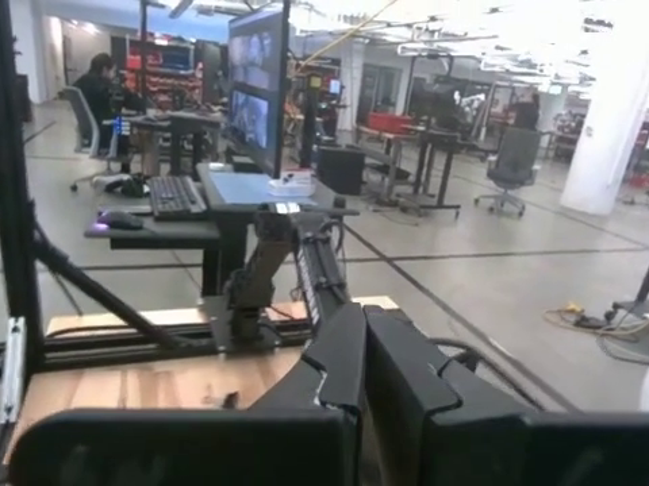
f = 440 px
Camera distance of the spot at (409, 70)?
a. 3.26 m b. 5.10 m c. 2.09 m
b
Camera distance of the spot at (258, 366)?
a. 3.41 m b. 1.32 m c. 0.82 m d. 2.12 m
c
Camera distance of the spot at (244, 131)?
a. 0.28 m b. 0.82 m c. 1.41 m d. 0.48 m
c
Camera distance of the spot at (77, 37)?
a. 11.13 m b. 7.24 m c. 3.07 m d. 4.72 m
d
